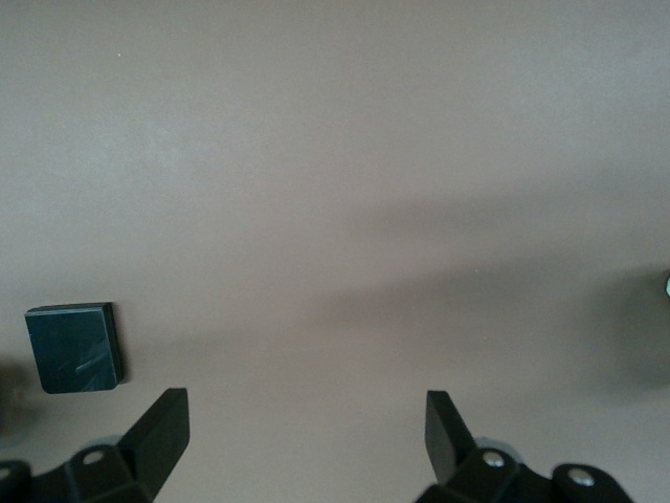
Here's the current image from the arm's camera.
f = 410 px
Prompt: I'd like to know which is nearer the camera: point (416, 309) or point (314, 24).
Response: point (314, 24)

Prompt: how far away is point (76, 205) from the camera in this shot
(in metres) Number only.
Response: 0.365

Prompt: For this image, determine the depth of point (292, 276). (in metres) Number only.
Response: 0.383

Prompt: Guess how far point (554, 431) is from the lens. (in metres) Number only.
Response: 0.422

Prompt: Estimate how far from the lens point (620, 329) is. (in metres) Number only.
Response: 0.400

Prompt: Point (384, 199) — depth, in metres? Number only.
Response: 0.370

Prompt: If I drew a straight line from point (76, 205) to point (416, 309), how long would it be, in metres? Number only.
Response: 0.329

